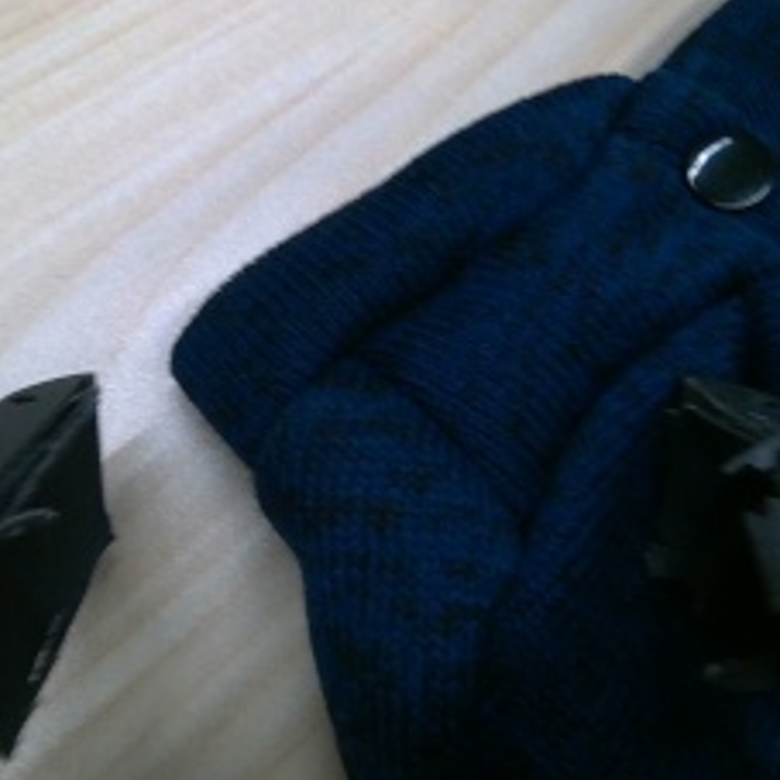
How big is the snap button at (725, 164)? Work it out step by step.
Real size ≈ 1.1 cm
Opposite edges: (705, 145), (761, 200)
Size in the image = √((761 − 705)² + (200 − 145)²) = 78 px
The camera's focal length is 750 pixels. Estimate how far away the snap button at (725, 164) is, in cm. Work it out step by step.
Distance = focal length × real size / size in the image = 750 × 1.1 / 78 = 10.6 cm
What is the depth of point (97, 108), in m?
0.130
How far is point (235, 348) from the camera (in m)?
0.102
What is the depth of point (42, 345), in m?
0.115
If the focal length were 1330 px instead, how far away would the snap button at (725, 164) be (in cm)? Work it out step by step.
Distance = focal length × real size / size in the image = 1330 × 1.1 / 78 = 18.8 cm
